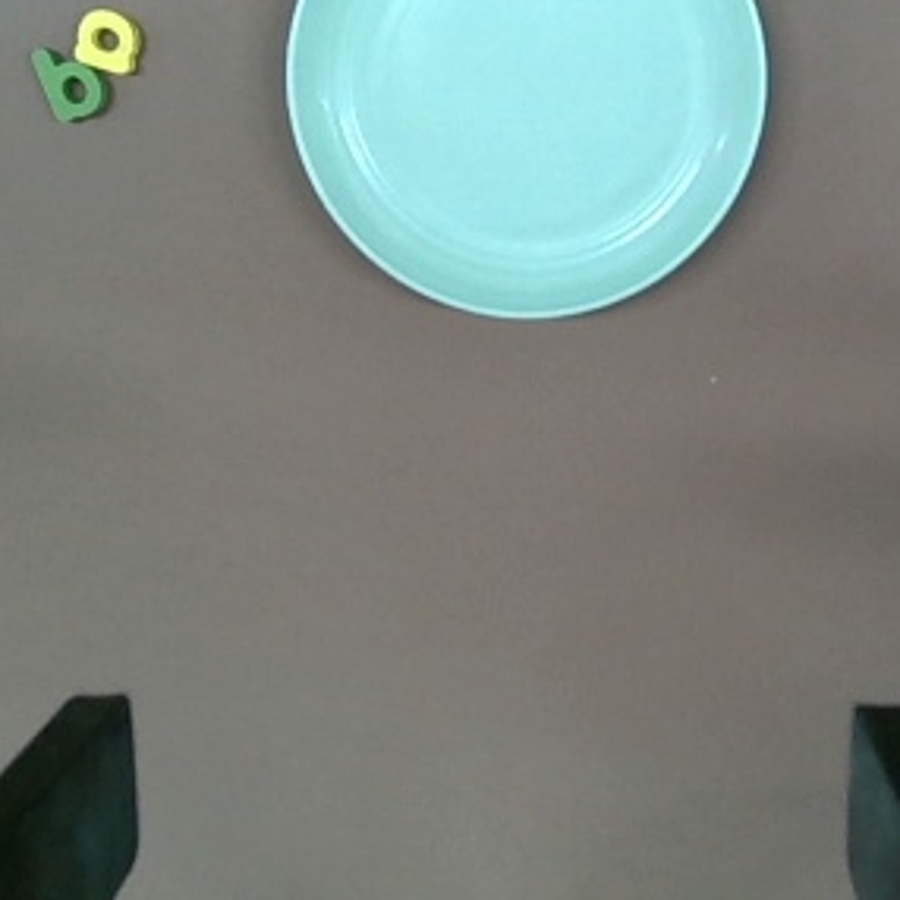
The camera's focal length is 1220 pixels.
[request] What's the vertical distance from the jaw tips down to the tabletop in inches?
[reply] I'd estimate 15.3 inches.
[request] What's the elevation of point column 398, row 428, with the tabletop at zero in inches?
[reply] It's 0.0 inches up.
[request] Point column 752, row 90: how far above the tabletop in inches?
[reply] It's 0.9 inches up.
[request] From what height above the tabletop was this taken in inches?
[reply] The camera is at 21.0 inches.
